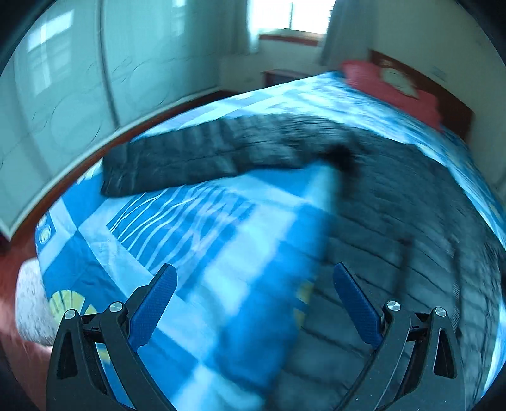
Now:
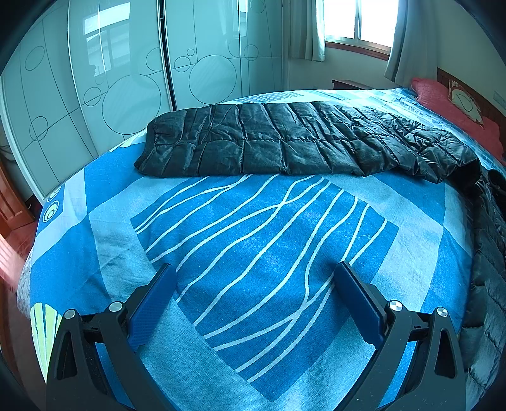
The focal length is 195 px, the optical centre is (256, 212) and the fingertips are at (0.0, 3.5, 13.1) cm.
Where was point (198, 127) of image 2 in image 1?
[136, 158]
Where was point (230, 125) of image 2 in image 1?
[156, 153]
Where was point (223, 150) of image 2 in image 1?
[153, 173]
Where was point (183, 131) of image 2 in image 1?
[127, 163]
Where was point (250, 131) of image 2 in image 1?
[168, 156]
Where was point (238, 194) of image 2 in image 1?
[162, 200]
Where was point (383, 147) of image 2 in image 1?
[256, 152]
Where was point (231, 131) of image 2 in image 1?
[157, 158]
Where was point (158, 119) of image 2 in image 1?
[110, 154]
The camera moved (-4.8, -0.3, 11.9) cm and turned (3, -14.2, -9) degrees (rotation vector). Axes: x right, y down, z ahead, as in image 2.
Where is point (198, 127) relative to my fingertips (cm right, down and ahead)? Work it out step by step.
Same point in image 1: (136, 158)
Lens distortion: too large to triangulate
Depth: about 21.2 cm
Right of the camera: about -7.0 cm
Down from the camera: about -10.3 cm
From the fingertips = (right, down, depth) - fingertips = (-7.0, -10.3, 21.2) - (0.0, 3.5, 13.1) = (-7.0, -13.8, 8.1) cm
Is that point where the fingertips would close? no
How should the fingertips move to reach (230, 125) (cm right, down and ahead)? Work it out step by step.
Same point in image 1: (156, 153)
Lens distortion: too large to triangulate
Depth: about 21.0 cm
Right of the camera: about -3.0 cm
Down from the camera: about -10.2 cm
From the fingertips = (right, down, depth) - fingertips = (-3.0, -10.2, 21.0) - (0.0, 3.5, 13.1) = (-3.0, -13.7, 7.9) cm
Is that point where the fingertips would close? no
